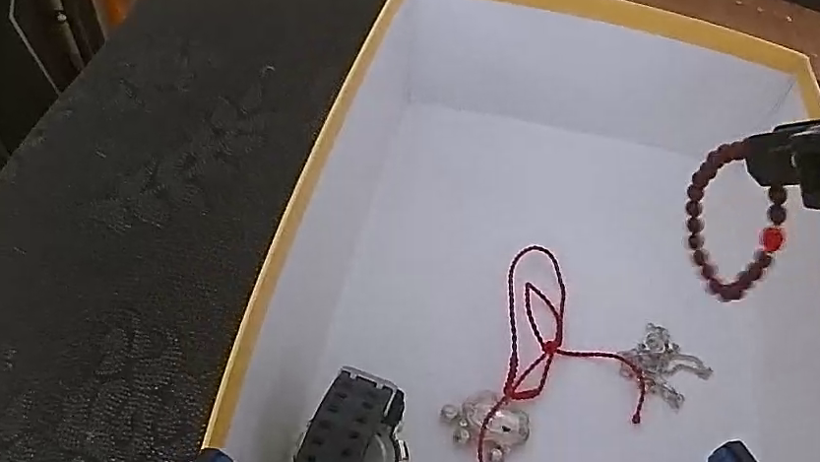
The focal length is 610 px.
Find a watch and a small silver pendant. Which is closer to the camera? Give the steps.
Watch: pixel (351, 460), depth ~ 20.8 cm
Small silver pendant: pixel (510, 425), depth ~ 28.3 cm
Compare the depths: 20.8 < 28.3
Closer to the camera: watch
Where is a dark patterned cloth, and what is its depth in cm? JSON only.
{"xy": [45, 407], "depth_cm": 26.2}
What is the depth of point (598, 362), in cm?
30.6
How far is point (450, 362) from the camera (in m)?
0.298
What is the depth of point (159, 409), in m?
0.272
